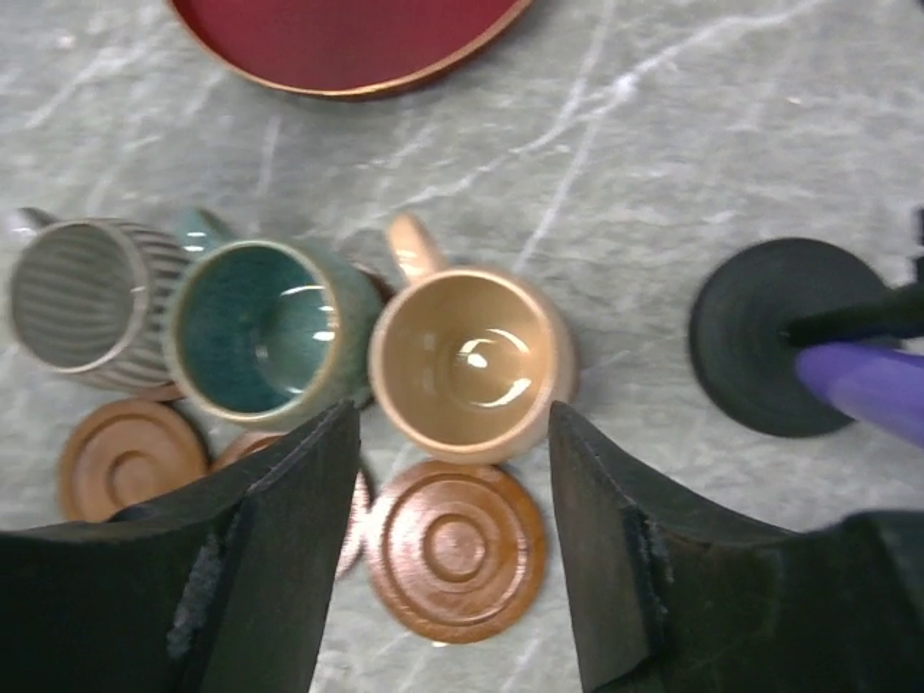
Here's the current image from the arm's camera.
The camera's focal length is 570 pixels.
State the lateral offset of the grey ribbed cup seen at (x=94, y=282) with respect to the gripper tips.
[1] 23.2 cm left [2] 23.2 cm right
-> 1
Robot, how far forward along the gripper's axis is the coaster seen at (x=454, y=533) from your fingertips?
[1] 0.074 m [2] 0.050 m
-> 2
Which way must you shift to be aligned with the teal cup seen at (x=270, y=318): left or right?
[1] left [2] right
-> 1
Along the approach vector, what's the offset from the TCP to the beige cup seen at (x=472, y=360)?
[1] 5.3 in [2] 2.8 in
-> 1
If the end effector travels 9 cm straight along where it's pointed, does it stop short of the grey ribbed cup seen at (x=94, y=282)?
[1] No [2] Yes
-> 2
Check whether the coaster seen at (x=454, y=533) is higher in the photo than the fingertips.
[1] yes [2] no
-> 2
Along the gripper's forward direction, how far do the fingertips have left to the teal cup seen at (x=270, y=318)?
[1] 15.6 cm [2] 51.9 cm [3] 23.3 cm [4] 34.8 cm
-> 1
